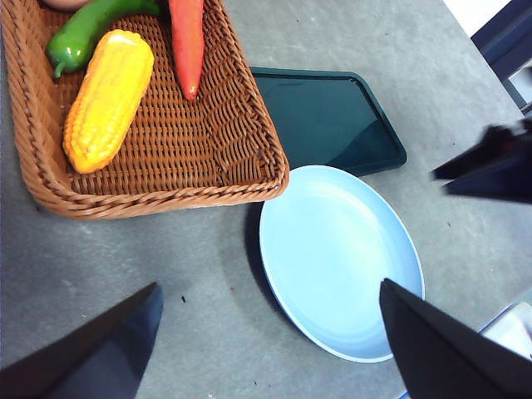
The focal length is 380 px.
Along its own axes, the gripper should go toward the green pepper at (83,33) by 16.0 cm left and 9.1 cm up.
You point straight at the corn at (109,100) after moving 12.3 cm left and 4.2 cm up.
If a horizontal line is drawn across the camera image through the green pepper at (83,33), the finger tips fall below it.
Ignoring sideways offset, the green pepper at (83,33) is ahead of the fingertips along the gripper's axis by 24.3 cm.
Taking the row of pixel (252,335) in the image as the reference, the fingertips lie above it.
